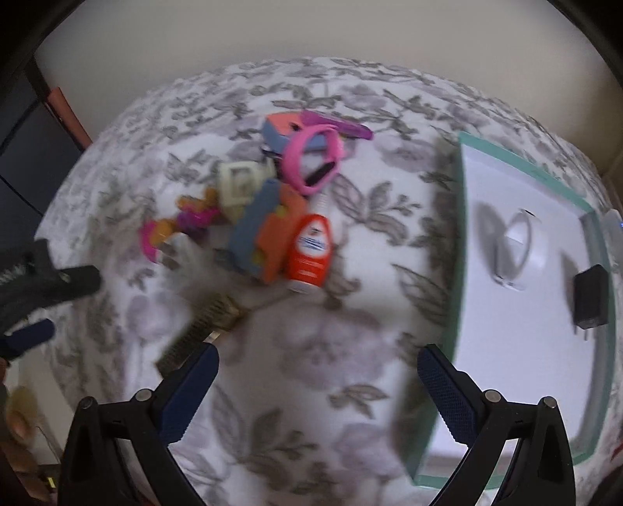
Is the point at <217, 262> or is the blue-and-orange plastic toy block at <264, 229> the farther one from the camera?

The point at <217, 262>.

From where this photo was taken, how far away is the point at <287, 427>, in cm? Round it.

13 cm.

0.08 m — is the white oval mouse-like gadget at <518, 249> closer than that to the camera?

No.

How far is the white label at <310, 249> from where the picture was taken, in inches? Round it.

6 in.

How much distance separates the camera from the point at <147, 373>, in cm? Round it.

15 cm.

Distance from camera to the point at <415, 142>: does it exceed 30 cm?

No.

